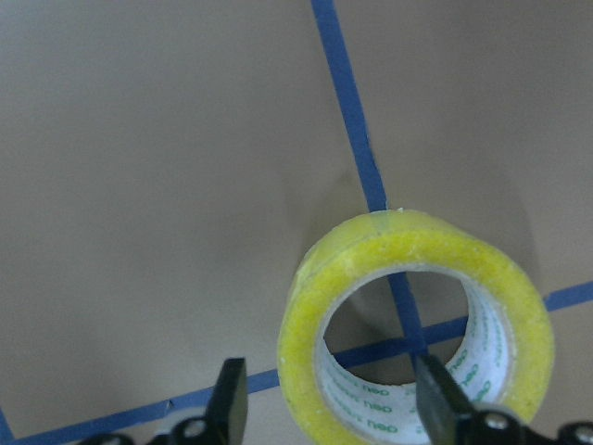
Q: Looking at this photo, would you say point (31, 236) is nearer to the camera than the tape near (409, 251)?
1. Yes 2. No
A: 2.
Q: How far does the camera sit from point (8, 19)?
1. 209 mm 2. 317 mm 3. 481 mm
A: 1.
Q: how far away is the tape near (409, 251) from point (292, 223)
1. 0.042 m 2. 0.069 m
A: 2.
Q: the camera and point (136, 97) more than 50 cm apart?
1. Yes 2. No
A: 2.
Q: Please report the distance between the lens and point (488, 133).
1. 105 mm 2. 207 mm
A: 2.
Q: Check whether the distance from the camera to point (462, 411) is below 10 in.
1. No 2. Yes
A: 2.
